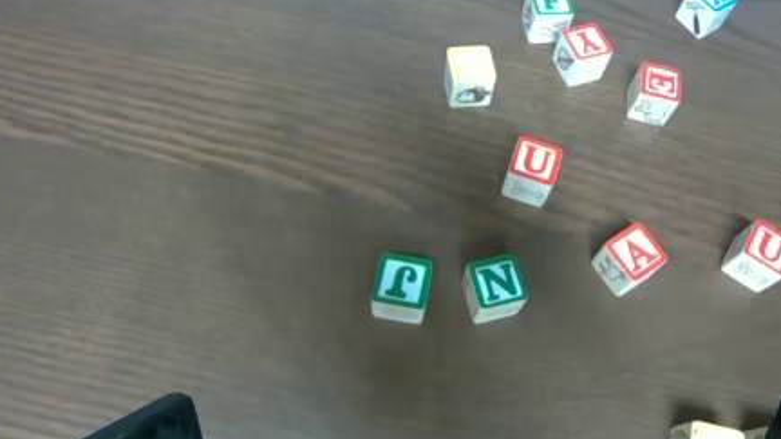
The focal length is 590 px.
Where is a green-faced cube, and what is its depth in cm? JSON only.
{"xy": [400, 291], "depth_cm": 32.6}
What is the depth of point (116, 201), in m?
0.357
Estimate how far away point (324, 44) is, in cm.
43.0
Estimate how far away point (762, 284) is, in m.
0.380
